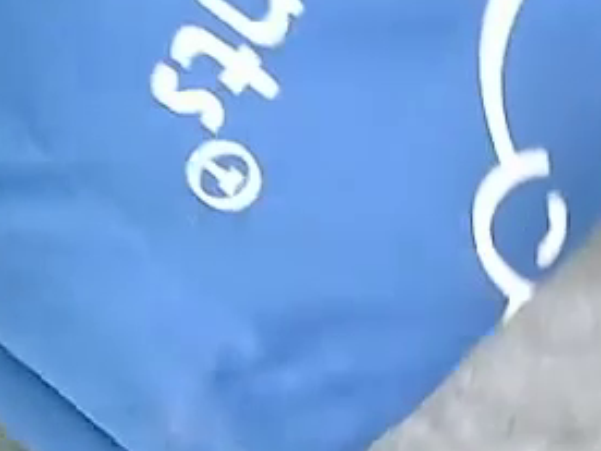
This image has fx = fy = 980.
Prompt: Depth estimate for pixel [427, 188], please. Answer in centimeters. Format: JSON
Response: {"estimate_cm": 20.0}

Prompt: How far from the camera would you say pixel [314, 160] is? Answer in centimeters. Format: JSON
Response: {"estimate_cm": 20.0}

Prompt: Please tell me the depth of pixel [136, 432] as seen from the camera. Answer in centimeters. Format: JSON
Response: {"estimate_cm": 21.8}

